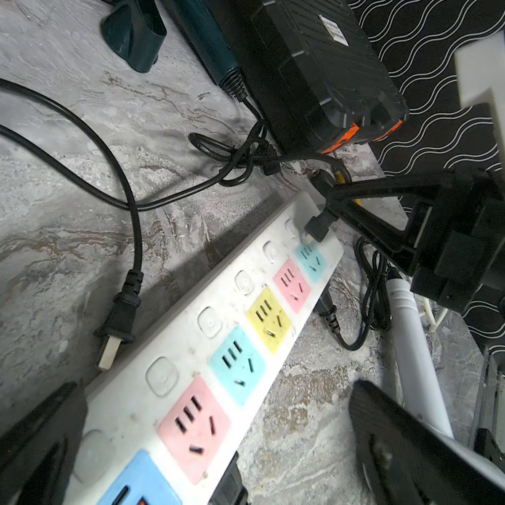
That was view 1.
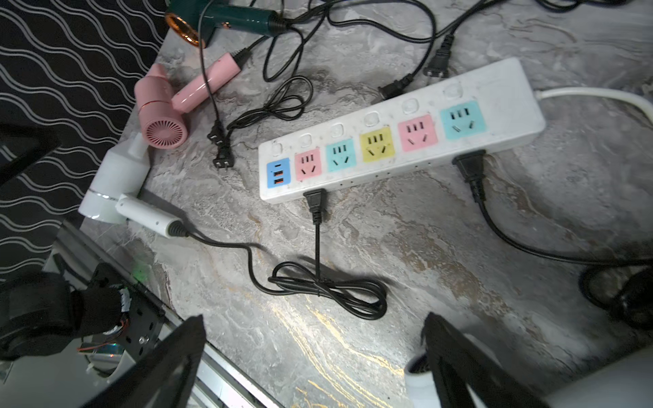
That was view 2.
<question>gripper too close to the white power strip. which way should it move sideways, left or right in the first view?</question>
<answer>Right</answer>
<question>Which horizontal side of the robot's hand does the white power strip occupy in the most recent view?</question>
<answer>Right</answer>
